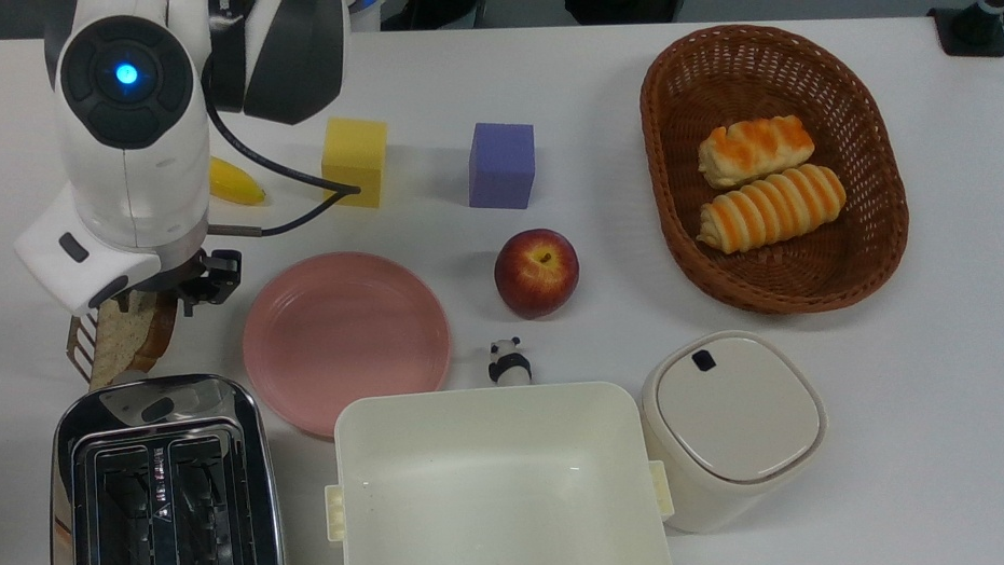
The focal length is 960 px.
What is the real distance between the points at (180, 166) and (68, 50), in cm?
8.2
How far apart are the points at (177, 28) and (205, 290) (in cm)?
27.5
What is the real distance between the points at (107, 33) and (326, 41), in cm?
13.6
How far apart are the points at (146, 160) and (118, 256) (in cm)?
12.2
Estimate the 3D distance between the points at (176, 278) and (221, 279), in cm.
6.5
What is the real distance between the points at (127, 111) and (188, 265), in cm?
20.8
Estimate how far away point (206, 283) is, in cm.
80.8
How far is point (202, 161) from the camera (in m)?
0.56
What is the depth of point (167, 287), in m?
0.72
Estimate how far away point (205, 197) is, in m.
0.63
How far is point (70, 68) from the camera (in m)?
0.51
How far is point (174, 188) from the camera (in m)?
0.56
